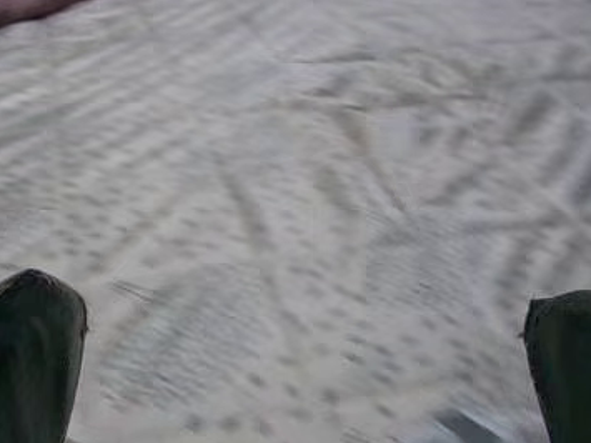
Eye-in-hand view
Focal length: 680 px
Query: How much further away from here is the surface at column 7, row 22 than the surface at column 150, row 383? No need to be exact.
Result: It's 15 inches farther away.
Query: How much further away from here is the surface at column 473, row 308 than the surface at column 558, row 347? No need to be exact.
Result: It's 9 inches farther away.
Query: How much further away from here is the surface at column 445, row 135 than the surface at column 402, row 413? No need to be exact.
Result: It's 9 inches farther away.
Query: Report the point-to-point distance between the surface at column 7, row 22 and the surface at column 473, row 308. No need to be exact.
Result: About 21 inches, straight-line.
